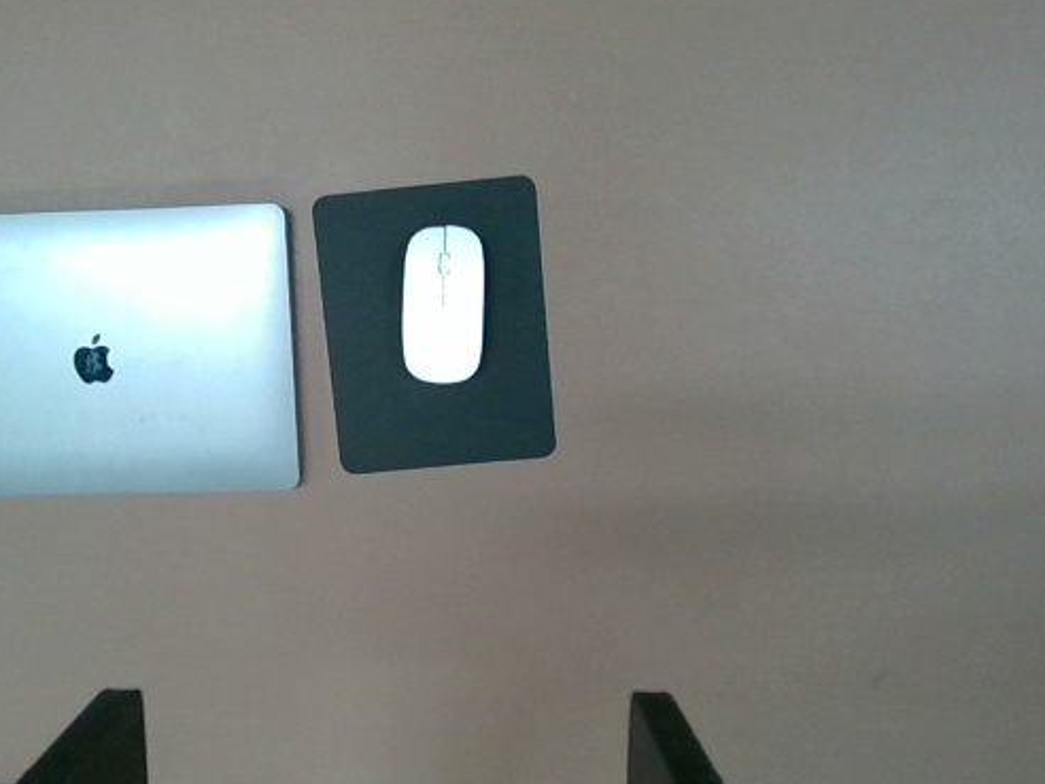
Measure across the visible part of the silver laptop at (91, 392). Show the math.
Physical span: about 20.8 cm
Edge pixels: (84, 213), (95, 491)
Span in the image = sqrt((95 - 84)^2 + (491 - 213)^2) = 278 px
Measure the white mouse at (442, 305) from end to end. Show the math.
Physical span: about 11.3 cm
Edge pixels: (442, 226), (442, 383)
Span in the image = 383 - 226 = 157 px
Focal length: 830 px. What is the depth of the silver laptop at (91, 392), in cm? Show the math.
Distance = focal length * physical span / span in the image = 830 * 20.8 / 278 = 62.1 cm
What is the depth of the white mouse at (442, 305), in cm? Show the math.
Distance = focal length * physical span / span in the image = 830 * 11.3 / 157 = 59.7 cm
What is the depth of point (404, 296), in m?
0.594
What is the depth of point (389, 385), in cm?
62.1
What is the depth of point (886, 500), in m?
0.627
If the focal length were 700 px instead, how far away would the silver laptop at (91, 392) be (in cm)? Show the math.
Distance = focal length * physical span / span in the image = 700 * 20.8 / 278 = 52.4 cm
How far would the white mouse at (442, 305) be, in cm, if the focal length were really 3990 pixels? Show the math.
Distance = focal length * physical span / span in the image = 3990 * 11.3 / 157 = 287.2 cm
